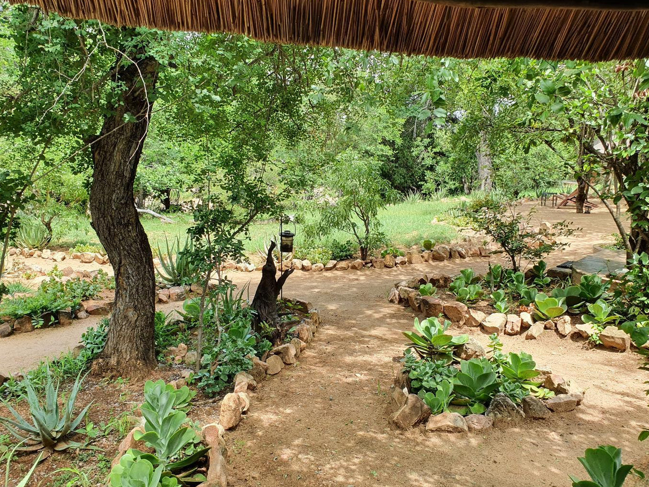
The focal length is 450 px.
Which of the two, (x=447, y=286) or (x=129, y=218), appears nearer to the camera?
(x=129, y=218)

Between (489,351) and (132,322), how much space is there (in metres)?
3.21

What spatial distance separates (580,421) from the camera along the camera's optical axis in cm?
305

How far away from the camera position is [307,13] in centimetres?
139

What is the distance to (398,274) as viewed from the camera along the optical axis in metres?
7.66

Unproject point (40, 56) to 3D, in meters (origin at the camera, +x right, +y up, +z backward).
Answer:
(-2.01, 1.32, -3.06)

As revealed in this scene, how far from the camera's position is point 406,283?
6446 millimetres

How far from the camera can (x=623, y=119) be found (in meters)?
2.31

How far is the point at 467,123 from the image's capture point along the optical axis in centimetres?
591

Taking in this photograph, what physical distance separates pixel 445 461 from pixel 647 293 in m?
3.10

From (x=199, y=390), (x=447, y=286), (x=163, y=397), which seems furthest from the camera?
(x=447, y=286)

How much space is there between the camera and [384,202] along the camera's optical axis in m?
8.35

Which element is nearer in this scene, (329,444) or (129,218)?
(329,444)

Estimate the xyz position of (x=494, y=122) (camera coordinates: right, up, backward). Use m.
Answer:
(2.30, 1.64, -6.05)

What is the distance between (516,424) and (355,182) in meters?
5.35

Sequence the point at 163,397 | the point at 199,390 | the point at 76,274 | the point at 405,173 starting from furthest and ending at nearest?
the point at 405,173 → the point at 76,274 → the point at 199,390 → the point at 163,397

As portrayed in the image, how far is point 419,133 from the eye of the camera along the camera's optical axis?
2037 cm

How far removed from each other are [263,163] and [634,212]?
12.3ft

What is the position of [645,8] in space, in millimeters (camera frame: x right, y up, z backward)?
(922, 677, -1280)

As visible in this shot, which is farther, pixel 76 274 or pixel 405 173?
pixel 405 173

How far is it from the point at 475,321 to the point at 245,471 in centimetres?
312

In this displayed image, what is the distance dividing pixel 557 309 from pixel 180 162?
8.00 m

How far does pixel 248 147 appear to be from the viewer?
4218 millimetres
